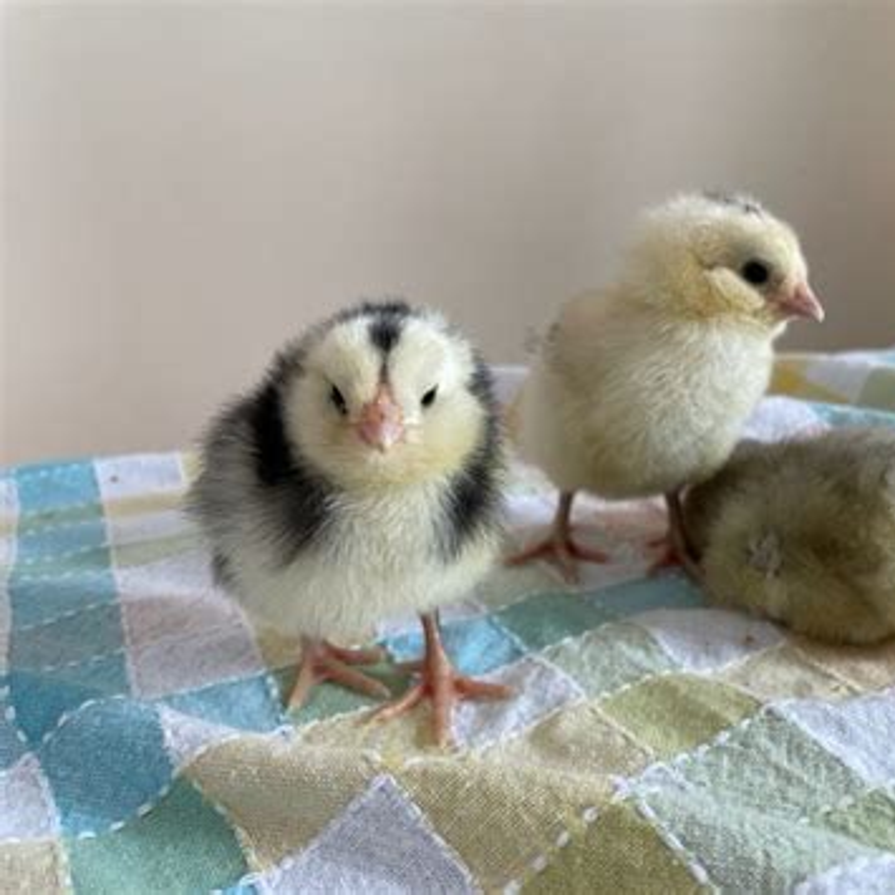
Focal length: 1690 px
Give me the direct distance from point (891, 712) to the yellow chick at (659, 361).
Approx. 3.4 in.
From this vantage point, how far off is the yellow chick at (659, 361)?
Approx. 13.4 in.
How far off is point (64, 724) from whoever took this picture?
Approx. 11.5 in.
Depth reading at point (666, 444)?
Approx. 13.7 in.
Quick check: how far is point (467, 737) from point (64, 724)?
Approx. 2.8 in.
